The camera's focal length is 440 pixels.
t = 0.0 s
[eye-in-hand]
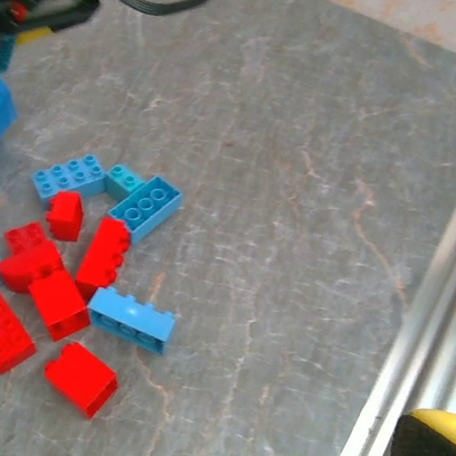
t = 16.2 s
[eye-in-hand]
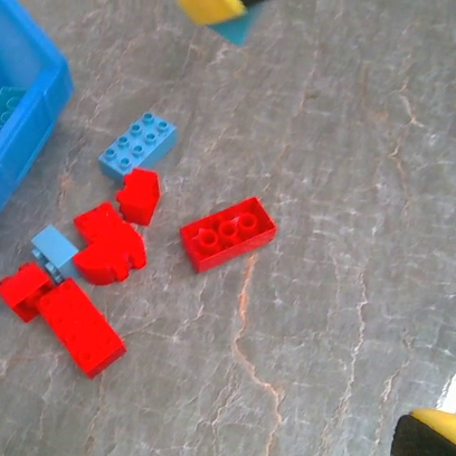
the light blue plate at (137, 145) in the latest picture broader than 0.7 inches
Yes

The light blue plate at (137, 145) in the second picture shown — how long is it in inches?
Around 2.7 inches

